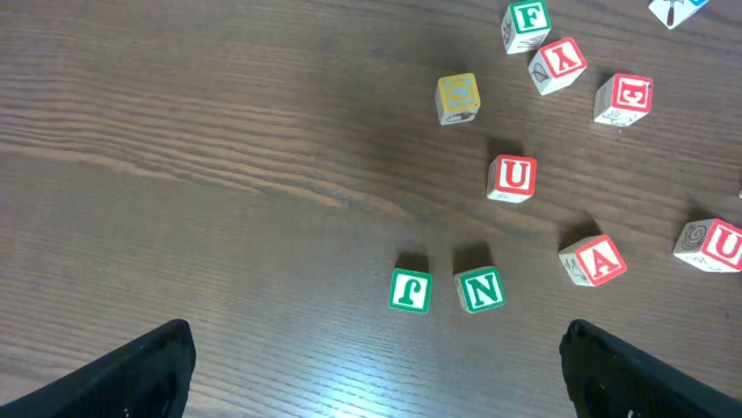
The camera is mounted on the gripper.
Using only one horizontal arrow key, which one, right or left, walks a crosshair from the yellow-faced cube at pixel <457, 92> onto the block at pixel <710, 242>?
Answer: right
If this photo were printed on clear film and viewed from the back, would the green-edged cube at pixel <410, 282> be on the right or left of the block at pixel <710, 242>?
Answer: right
